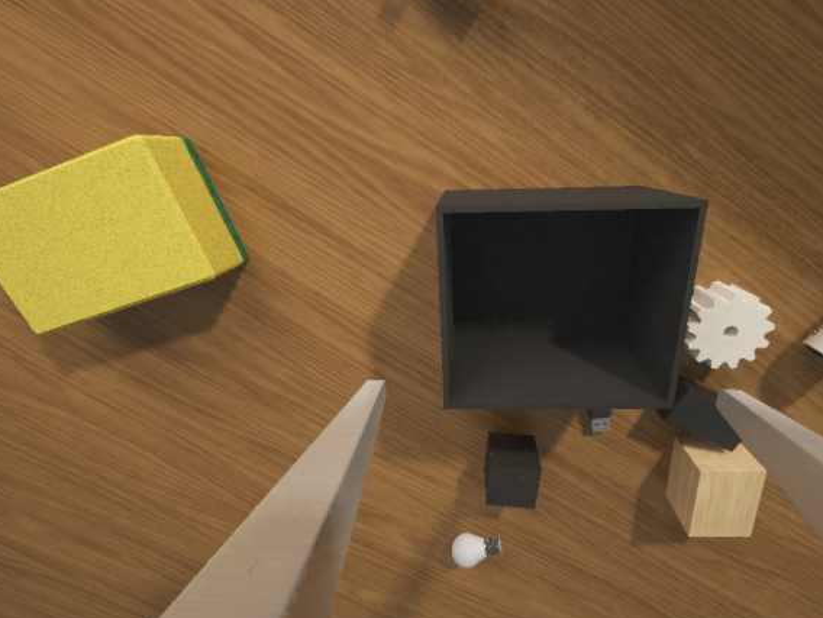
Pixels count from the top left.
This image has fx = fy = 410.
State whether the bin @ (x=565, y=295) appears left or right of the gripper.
right
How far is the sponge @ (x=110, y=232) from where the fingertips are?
8.9 inches
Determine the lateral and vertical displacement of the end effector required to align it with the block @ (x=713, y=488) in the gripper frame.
5.0 inches right, 4.9 inches down
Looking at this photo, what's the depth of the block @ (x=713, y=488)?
9.8 inches
